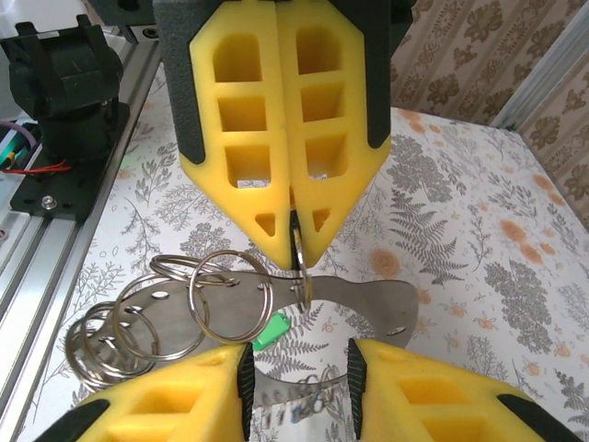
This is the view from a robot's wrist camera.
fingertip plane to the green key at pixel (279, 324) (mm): 202
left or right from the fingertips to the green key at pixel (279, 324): left
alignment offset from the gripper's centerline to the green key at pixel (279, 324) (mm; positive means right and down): [-17, 165]
